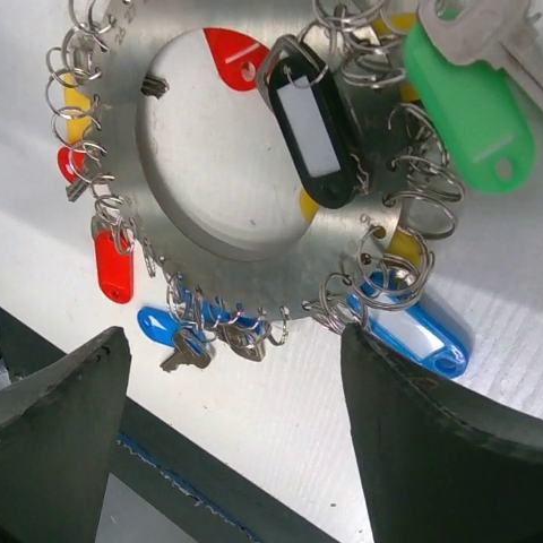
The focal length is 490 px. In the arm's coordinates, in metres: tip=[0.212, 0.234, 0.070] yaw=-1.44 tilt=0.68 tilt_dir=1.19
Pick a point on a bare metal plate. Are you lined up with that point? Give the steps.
Bare metal plate: pixel (268, 279)
Going straight down, the gripper lands at: (315, 262)
Gap right in the image ~ -0.020 m
Gap up in the image ~ -0.015 m
Image right, in the arm's axes = (cos(yaw), sin(yaw)) = (cos(-1.44), sin(-1.44)) = (0.130, -0.991)
Image up, in the arm's axes = (-sin(yaw), cos(yaw)) = (0.991, 0.130)
Move = gap right * image right + gap up * image up = -0.020 * (0.130, -0.991) + (-0.015) * (0.991, 0.130) = (-0.017, 0.018) m
Target = tip + move = (0.212, 0.234) + (-0.017, 0.018) = (0.195, 0.252) m
Distance to move = sqrt((-0.017)**2 + 0.018**2) = 0.025 m
Lined up (within 0.02 m)? 0.025 >= 0.02, so no
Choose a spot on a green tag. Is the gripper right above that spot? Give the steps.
Green tag: pixel (465, 93)
Going straight down, the gripper lands at: (315, 262)
Gap right in the image ~ 0.041 m
Gap up in the image ~ 0.068 m
Image right, in the arm's axes = (cos(yaw), sin(yaw)) = (cos(-1.44), sin(-1.44)) = (0.130, -0.991)
Image up, in the arm's axes = (-sin(yaw), cos(yaw)) = (0.991, 0.130)
Move = gap right * image right + gap up * image up = 0.041 * (0.130, -0.991) + 0.068 * (0.991, 0.130) = (0.073, -0.032) m
Target = tip + move = (0.212, 0.234) + (0.073, -0.032) = (0.285, 0.202) m
Distance to move = sqrt(0.073**2 + (-0.032)**2) = 0.080 m
Lined up (within 0.02 m)? 0.080 >= 0.02, so no
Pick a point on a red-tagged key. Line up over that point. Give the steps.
Red-tagged key: pixel (115, 265)
Going straight down, the gripper lands at: (315, 262)
Gap right in the image ~ -0.113 m
Gap up in the image ~ -0.039 m
Image right, in the arm's axes = (cos(yaw), sin(yaw)) = (cos(-1.44), sin(-1.44)) = (0.130, -0.991)
Image up, in the arm's axes = (-sin(yaw), cos(yaw)) = (0.991, 0.130)
Move = gap right * image right + gap up * image up = -0.113 * (0.130, -0.991) + (-0.039) * (0.991, 0.130) = (-0.053, 0.107) m
Target = tip + move = (0.212, 0.234) + (-0.053, 0.107) = (0.159, 0.341) m
Distance to move = sqrt((-0.053)**2 + 0.107**2) = 0.119 m
Lined up already (within 0.02 m)? 0.119 >= 0.02, so no
